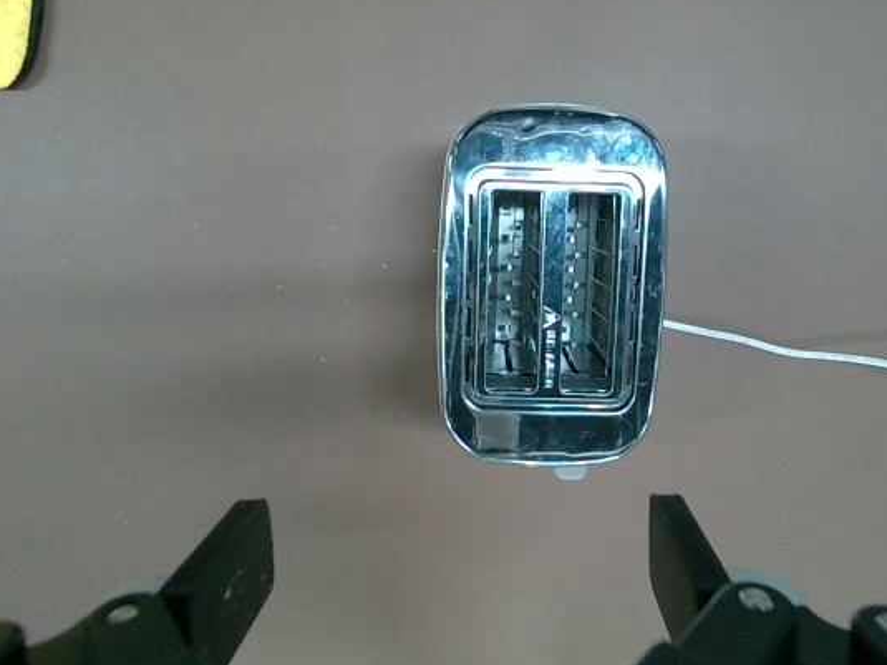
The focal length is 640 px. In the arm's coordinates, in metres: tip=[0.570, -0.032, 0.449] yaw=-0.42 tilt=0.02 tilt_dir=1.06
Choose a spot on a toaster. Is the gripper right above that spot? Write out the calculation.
Toaster: pixel (552, 287)
Where the gripper would land: (482, 322)
Offset right in the image ≈ 0.048 m
Offset up in the image ≈ 0.023 m
Image right, in the arm's axes = (cos(yaw), sin(yaw)) = (cos(-0.42), sin(-0.42)) = (0.913, -0.408)
Image up, in the arm's axes = (-sin(yaw), cos(yaw)) = (0.408, 0.913)
Move = offset right · image right + offset up · image up = 0.048 · (0.913, -0.408) + 0.023 · (0.408, 0.913) = (0.053, 0.001) m
New position = tip + move = (0.570, -0.032) + (0.053, 0.001) = (0.623, -0.031) m
Distance to move = √(0.053² + 0.001²) = 0.053 m
Lined up (within 0.02 m)? 0.053 ≥ 0.02, so no
